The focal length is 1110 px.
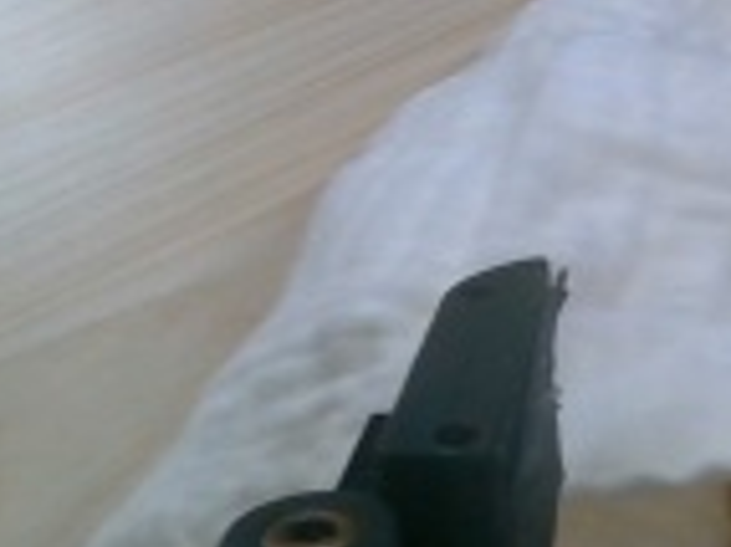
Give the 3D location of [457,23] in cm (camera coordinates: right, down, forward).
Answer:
(2.5, -6.6, 29.7)

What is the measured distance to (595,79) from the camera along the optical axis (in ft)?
0.701

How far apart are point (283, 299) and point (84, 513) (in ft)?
0.163

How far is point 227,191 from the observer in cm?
25.3

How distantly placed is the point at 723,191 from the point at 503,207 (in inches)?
1.60

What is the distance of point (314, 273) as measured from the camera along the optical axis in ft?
0.695

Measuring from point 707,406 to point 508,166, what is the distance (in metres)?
0.060

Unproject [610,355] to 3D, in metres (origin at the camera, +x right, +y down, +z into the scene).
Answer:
(0.041, 0.014, 0.182)

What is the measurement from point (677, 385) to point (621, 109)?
5.7cm

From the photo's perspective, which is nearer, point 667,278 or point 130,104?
point 667,278

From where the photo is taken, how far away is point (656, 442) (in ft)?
0.559

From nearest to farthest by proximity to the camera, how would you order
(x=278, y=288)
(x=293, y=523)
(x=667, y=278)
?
(x=293, y=523)
(x=667, y=278)
(x=278, y=288)

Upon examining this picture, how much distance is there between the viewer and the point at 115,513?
7.80 inches

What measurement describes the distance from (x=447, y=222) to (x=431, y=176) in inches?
0.57

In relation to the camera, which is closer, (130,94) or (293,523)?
(293,523)

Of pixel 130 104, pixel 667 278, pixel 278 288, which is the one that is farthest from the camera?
pixel 130 104

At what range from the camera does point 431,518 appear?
0.074 meters

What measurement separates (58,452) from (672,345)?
10.9 centimetres

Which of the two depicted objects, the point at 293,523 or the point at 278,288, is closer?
the point at 293,523

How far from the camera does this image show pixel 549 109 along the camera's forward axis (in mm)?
210

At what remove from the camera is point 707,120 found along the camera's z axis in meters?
0.202

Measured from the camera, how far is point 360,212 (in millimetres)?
216

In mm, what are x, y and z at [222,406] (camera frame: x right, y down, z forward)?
(-23, 22, 196)
